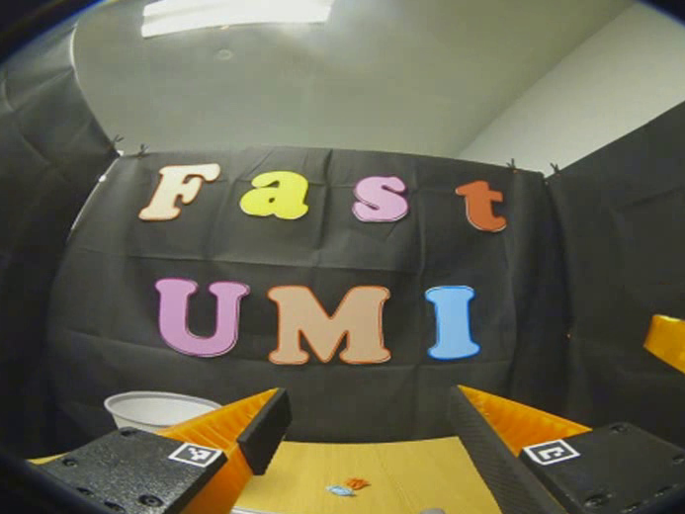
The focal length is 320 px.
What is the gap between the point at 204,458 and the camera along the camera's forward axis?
2.60 inches

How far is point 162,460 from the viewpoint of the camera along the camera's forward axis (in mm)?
60

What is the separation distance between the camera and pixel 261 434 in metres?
0.10

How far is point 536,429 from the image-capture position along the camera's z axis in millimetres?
80

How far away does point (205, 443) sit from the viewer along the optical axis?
8.3 centimetres

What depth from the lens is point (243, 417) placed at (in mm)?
110

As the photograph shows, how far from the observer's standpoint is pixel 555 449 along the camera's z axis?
57mm

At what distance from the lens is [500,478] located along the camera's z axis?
0.210ft

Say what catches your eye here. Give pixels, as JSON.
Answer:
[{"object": "wooden desktop", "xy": [422, 478]}]
